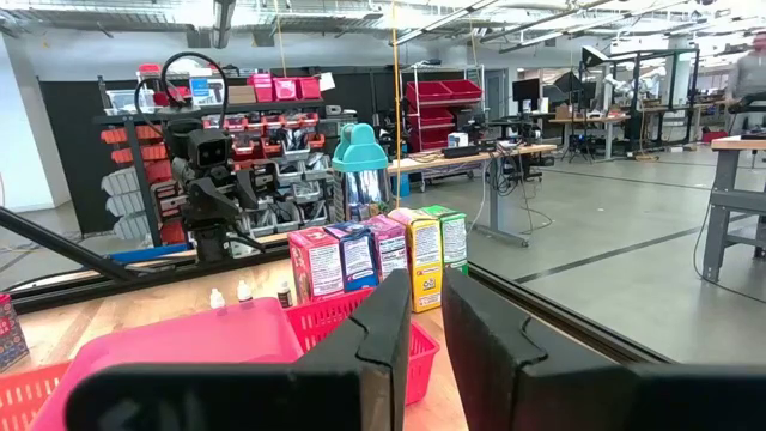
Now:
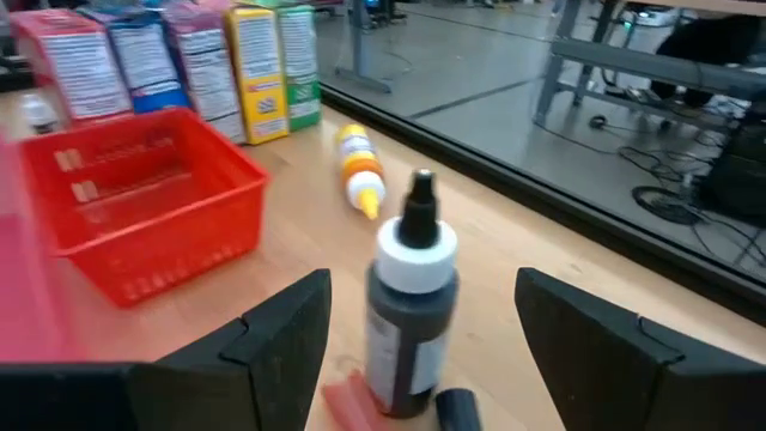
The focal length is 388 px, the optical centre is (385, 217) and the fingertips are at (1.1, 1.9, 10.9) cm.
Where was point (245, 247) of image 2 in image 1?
[417, 398]
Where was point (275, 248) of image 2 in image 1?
[436, 401]
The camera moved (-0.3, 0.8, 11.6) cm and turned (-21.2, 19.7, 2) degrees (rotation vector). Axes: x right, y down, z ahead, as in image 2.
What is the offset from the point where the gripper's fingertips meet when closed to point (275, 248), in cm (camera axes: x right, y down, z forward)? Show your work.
Same point in image 1: (436, 401)
Lens distortion: small
Without the rotation = (436, 401) rotated by (21.2, -19.7, -2) degrees = (305, 246)
Shift in x = 305 - 275 = 30 px
Pixels from centre = 305 - 385 = -80 px
Depth = (focal length * move right - pixels from centre * move ahead) / shift = (388 * (-0.3) - (-80) * 11.6) / 30 = (-116.4 - (-928)) / 30 = 811.6 / 30 = 27.1 cm
Right of the camera = (x - centre x) * depth / focal length = (275 - 385) * 27.1 / 388 = -7.7 cm
Down from the camera = (y - centre y) * depth / focal length = (248 - 217) * 27.1 / 388 = 2.2 cm
From the fingertips = (right, down, depth) - fingertips = (-7.7, 2.2, 27.1) - (1.1, 1.9, 10.9) = (-8.8, 0.3, 16.2) cm
Is that point where the fingertips would close? no
